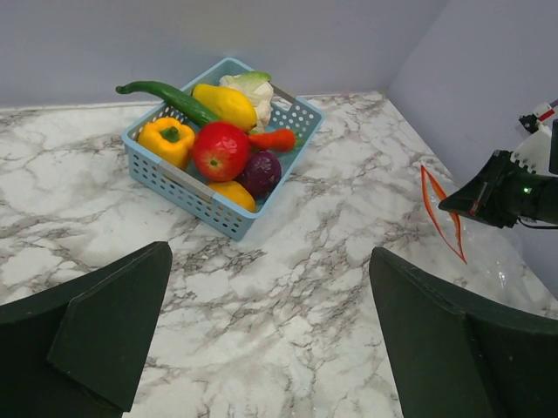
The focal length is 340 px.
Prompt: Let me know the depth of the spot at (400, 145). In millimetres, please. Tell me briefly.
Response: The spot at (400, 145) is at a depth of 810 millimeters.

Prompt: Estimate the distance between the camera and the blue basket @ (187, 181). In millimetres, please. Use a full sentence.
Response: The picture puts the blue basket @ (187, 181) at a depth of 428 millimeters.

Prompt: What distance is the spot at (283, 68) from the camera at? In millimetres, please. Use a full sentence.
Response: In camera coordinates, the spot at (283, 68) has a depth of 698 millimeters.

